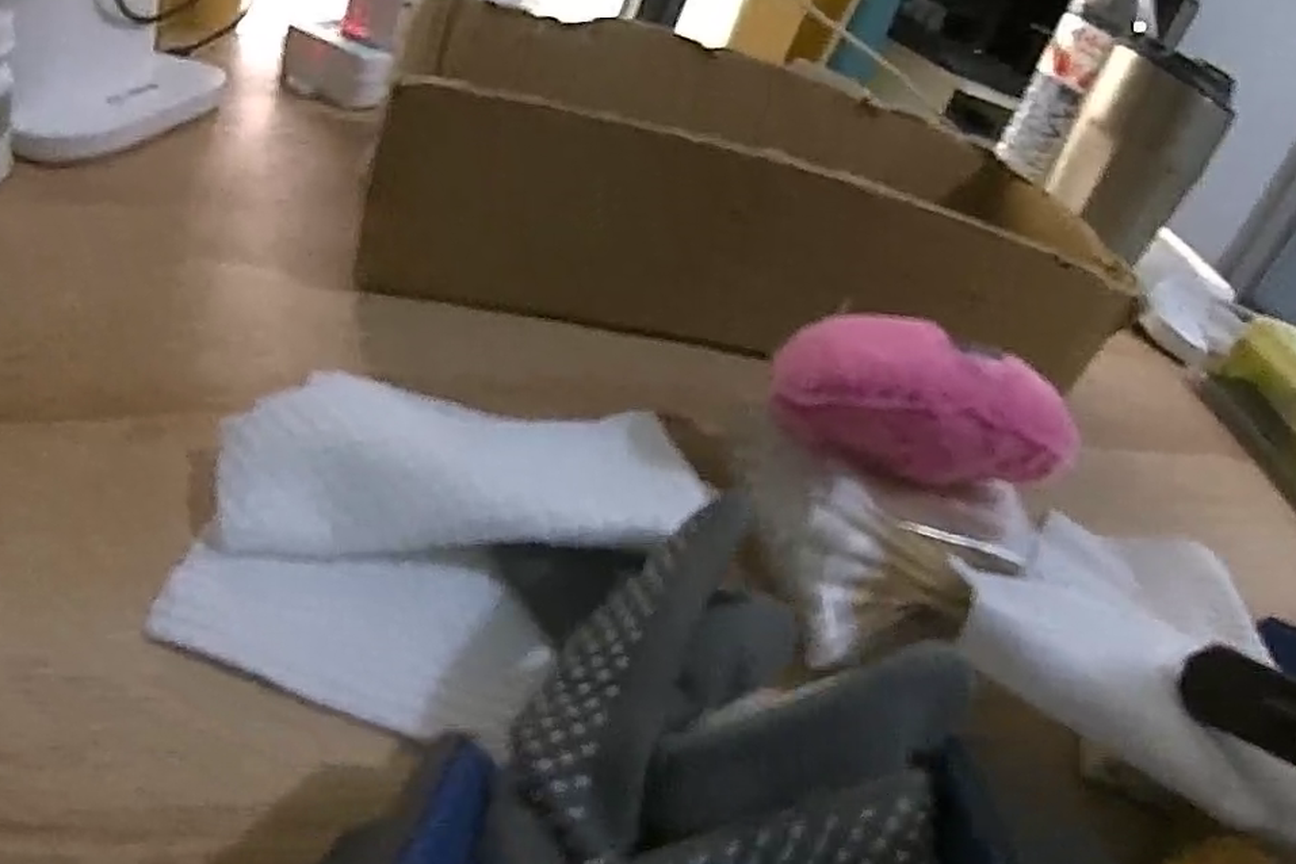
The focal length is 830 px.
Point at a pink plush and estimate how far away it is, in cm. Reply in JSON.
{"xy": [878, 392], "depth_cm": 16.3}
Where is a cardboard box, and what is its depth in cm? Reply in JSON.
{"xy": [629, 178], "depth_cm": 20.1}
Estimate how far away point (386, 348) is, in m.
0.20
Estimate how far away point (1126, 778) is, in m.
0.18
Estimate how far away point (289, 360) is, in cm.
18.8
